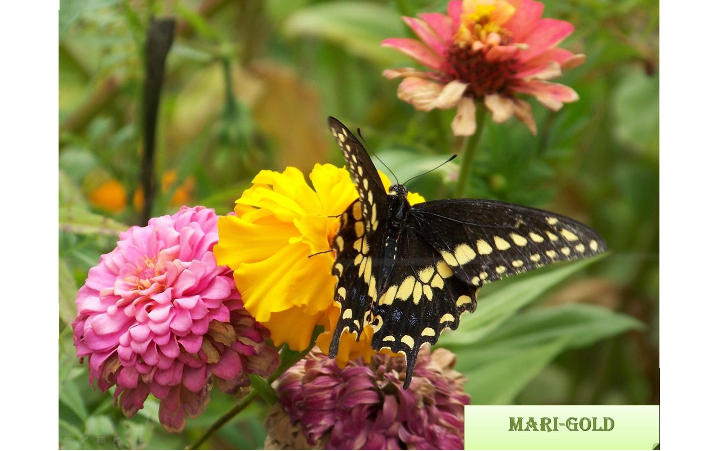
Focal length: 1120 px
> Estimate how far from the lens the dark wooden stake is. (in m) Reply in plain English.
Looks like 0.379 m.
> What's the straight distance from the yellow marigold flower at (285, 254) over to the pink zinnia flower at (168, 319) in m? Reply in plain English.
About 0.032 m apart.
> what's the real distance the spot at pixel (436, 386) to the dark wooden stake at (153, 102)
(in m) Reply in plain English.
Estimated: 0.147 m.
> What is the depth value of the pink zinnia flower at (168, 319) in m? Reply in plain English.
0.270 m from the camera.
